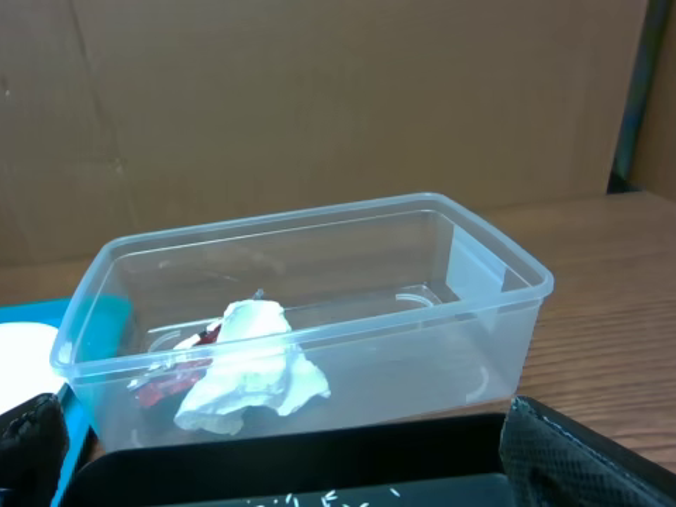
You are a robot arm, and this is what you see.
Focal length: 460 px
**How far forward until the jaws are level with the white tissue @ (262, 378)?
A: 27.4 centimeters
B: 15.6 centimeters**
B

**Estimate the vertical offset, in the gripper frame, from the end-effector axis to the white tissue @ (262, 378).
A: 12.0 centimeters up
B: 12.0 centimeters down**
B

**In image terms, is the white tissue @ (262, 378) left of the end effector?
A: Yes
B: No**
A

